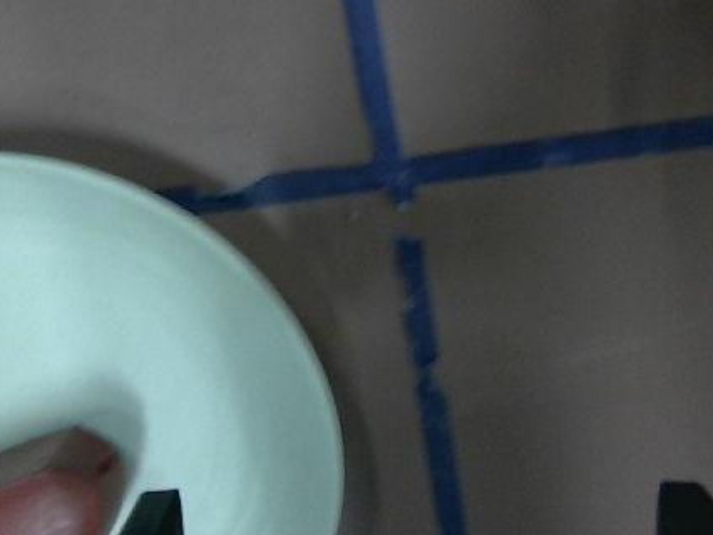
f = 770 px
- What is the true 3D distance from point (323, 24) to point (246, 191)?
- Just about 5.7 centimetres.
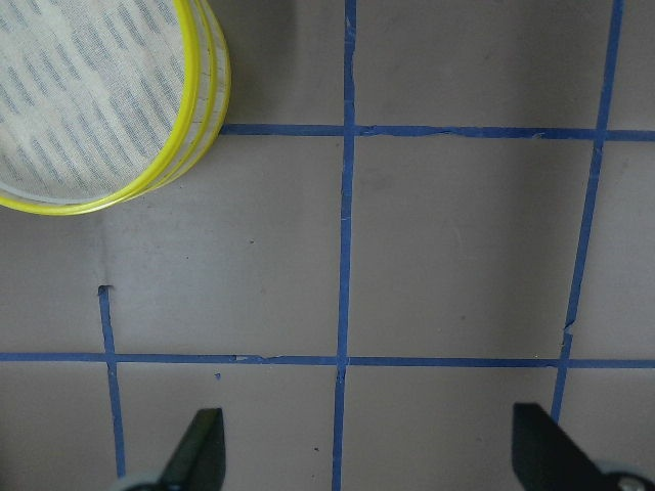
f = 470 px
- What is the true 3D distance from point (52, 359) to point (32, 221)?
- Just about 15.2 centimetres.
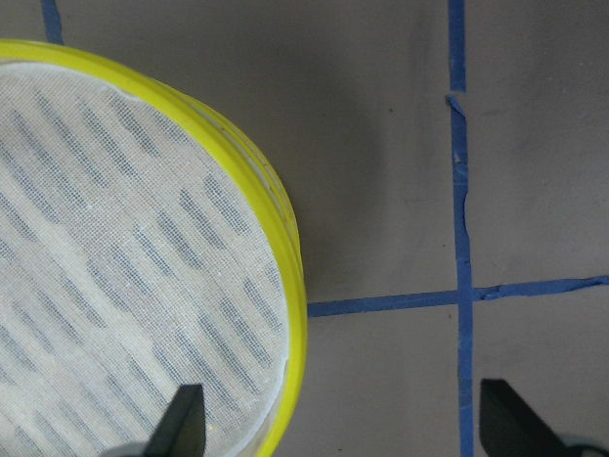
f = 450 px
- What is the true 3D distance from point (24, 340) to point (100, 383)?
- Just about 4.1 centimetres.
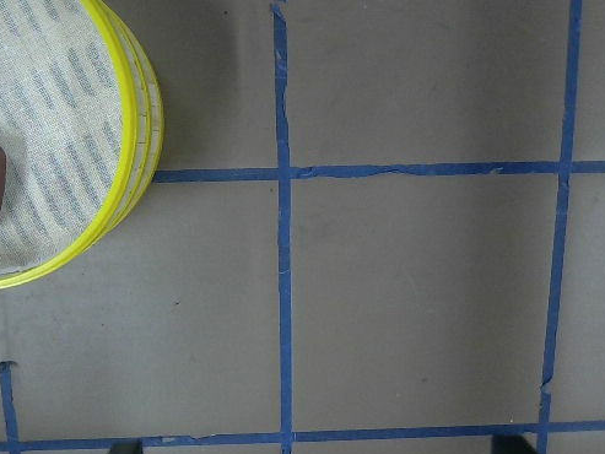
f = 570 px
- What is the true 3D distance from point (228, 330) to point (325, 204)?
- Just about 13.9 centimetres.
